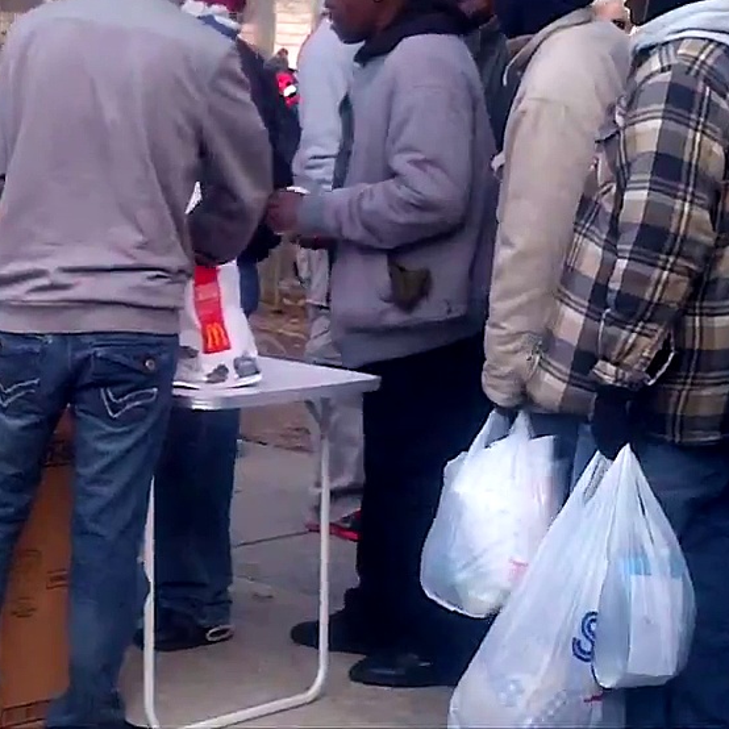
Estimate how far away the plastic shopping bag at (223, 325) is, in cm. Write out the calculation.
Edges: (218, 265), (218, 389)
True size ≈ 28.3 cm
Size in pixels = 389 − 265 = 124 px
Focal length ≈ 2120 px
Distance from the camera = focal length × true size / size in pixels = 2120 × 28.3 / 124 = 483.8 cm
